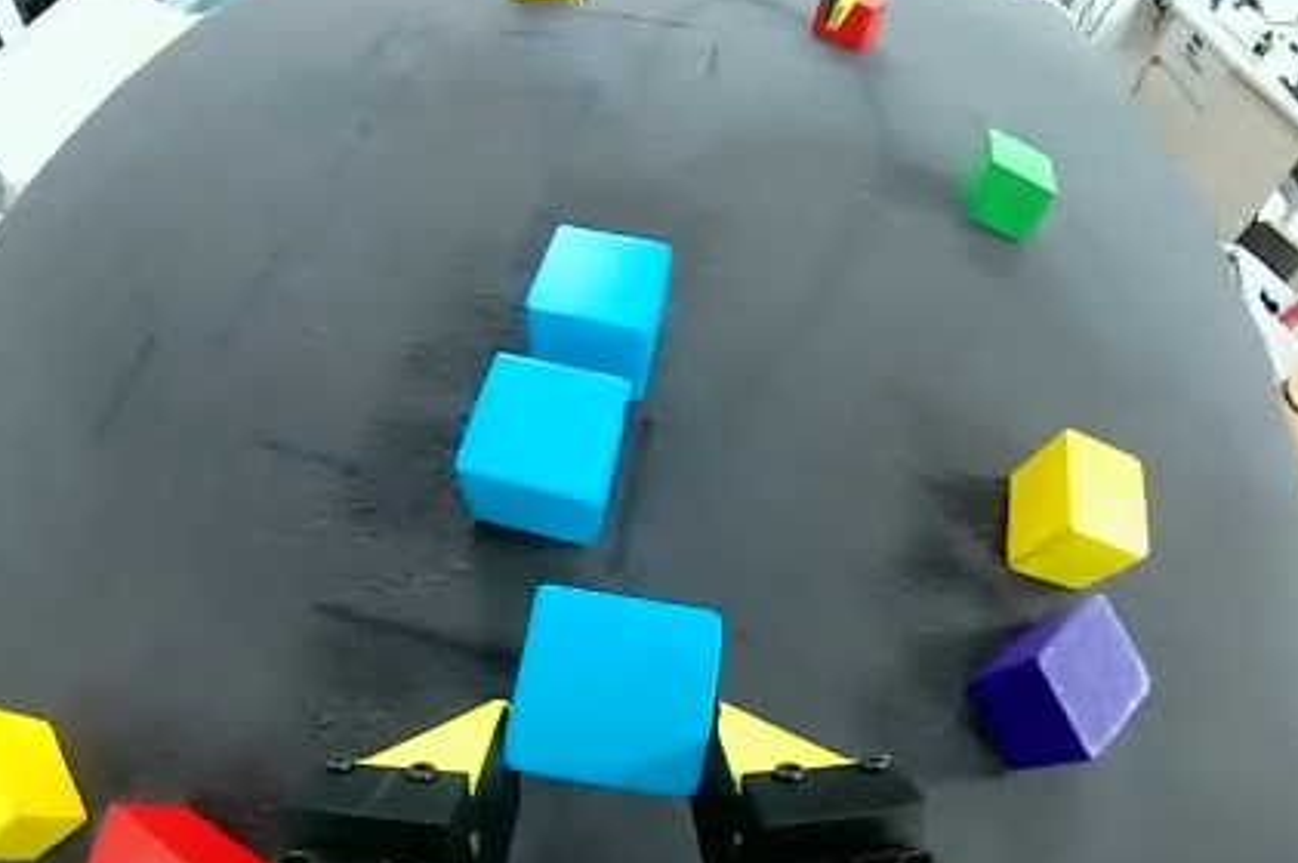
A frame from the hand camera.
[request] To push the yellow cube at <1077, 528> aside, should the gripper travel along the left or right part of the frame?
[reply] Right.
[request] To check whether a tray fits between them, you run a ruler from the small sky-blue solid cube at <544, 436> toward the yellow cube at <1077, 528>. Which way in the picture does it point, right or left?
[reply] Right.
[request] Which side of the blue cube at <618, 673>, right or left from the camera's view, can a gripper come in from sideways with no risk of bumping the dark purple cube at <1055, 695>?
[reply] Left.
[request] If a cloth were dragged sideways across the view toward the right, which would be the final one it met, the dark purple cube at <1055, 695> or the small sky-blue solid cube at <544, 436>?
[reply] The dark purple cube.
